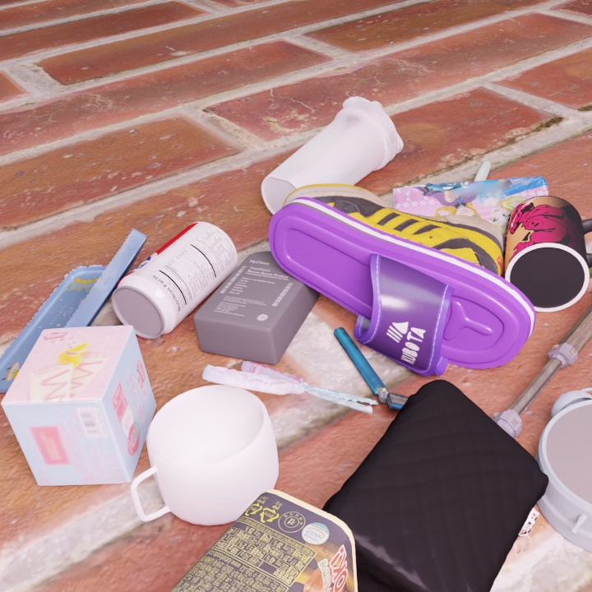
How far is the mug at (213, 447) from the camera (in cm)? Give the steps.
Edge pixels: (131, 482), (276, 482)
True size ≈ 11.0 cm
Size in pixels = 276 − 131 = 145 px
Focal length ≈ 750 px
Depth = focal length × true size / size in pixels = 750 × 11.0 / 145 = 56.9 cm
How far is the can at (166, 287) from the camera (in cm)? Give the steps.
Edge pixels: (125, 324), (223, 230)
True size ≈ 14.2 cm
Size in pixels = √((223 − 125)² + (324 − 230)²) = 136 px
Depth = focal length × true size / size in pixels = 750 × 14.2 / 136 = 78.3 cm
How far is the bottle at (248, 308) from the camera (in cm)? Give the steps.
Edge pixels: (276, 263), (202, 351)
True size ≈ 11.8 cm
Size in pixels = √((276 − 202)² + (351 − 263)²) = 115 px
Depth = focal length × true size / size in pixels = 750 × 11.8 / 115 = 77.0 cm
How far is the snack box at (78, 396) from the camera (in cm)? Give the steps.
Edge pixels: (78, 327), (78, 484)
True size ≈ 12.9 cm
Size in pixels = 484 − 327 = 157 px
Depth = focal length × true size / size in pixels = 750 × 12.9 / 157 = 61.6 cm
